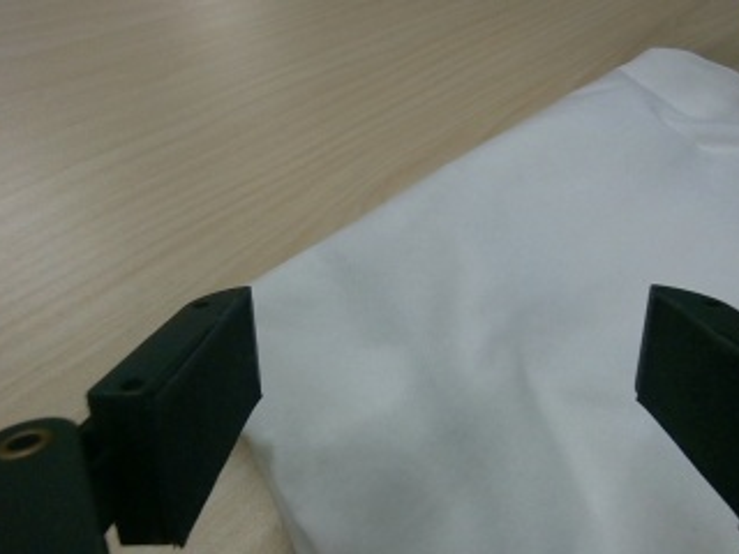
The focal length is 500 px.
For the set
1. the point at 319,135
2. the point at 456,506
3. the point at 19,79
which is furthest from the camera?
the point at 19,79

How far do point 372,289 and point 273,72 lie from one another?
16.9 centimetres

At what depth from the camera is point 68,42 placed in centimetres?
30.3

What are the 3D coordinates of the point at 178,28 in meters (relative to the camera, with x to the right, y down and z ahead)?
(-0.117, -0.154, 0.319)

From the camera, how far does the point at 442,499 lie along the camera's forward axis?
0.13 m

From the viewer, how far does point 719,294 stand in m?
0.18

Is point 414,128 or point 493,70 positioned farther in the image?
point 493,70

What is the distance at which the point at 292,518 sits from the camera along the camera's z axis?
0.13 meters

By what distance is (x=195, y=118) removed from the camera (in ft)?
0.83

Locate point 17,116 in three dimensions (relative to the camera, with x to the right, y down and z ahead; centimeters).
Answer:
(-16.8, -7.7, 25.3)

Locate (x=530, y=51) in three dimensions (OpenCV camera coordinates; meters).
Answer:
(0.103, -0.144, 0.312)

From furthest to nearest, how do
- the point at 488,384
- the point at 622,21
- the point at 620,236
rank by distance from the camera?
1. the point at 622,21
2. the point at 620,236
3. the point at 488,384

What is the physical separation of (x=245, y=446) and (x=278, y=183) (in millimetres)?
117

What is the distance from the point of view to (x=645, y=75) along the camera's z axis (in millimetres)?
288

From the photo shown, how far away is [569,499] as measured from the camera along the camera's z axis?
0.13m

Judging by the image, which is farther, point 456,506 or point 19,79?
point 19,79

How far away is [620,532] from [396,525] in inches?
2.30

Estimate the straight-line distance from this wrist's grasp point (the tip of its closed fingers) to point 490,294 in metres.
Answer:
0.07

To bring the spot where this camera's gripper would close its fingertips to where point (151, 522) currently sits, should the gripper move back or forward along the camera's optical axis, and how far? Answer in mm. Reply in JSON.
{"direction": "back", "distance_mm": 42}

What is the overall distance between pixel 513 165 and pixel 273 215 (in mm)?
111

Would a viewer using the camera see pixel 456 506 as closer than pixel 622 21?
Yes

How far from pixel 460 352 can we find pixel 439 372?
1.1cm

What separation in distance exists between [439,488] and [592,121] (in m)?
0.21

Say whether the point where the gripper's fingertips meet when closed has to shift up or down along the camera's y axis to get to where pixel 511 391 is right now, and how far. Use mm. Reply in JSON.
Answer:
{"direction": "down", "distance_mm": 28}

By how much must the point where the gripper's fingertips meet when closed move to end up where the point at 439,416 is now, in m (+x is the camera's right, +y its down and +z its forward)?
(0.002, 0.034, 0.035)

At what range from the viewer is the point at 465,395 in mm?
152

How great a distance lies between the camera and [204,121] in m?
0.25
